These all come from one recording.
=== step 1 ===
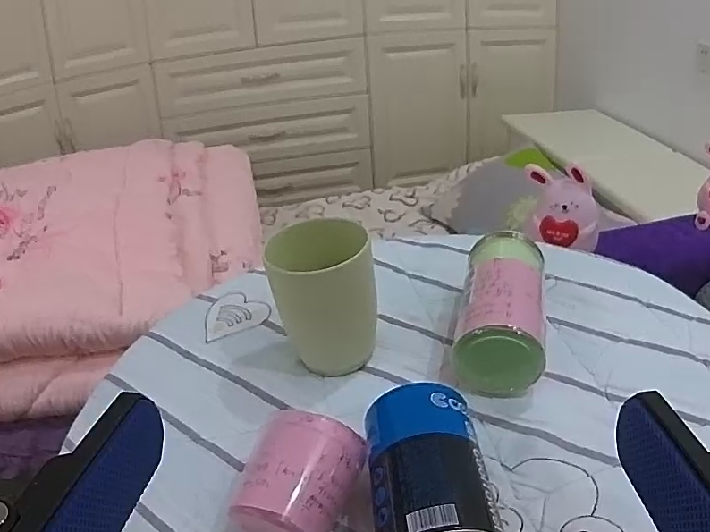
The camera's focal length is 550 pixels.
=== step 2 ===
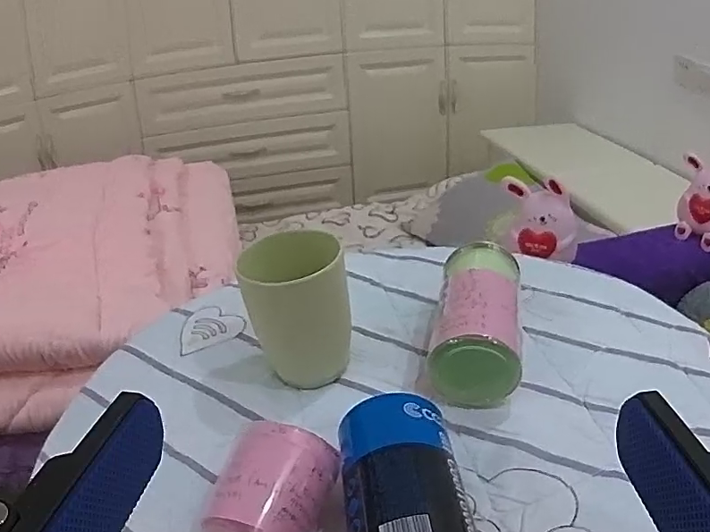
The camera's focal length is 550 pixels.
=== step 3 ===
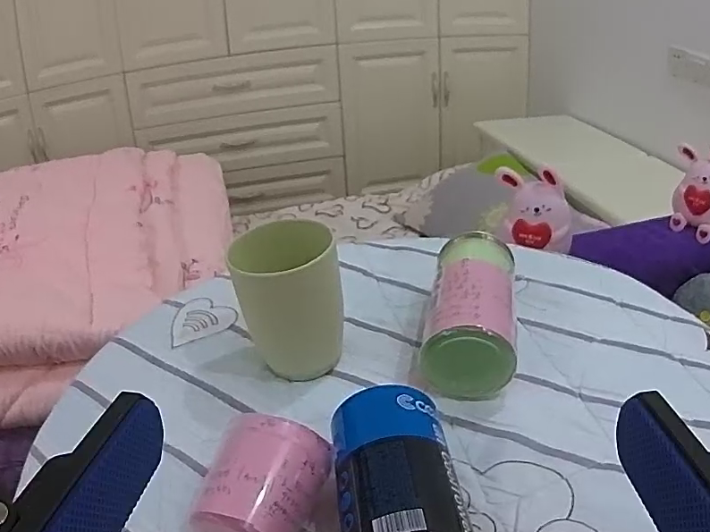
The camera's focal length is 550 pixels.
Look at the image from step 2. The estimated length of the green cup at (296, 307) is 12.0 cm.
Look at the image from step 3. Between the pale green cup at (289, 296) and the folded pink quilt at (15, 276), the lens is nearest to the pale green cup.
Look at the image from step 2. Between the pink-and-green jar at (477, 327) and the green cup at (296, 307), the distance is 12.0 cm.
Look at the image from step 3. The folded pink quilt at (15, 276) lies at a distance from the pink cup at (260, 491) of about 84.6 cm.
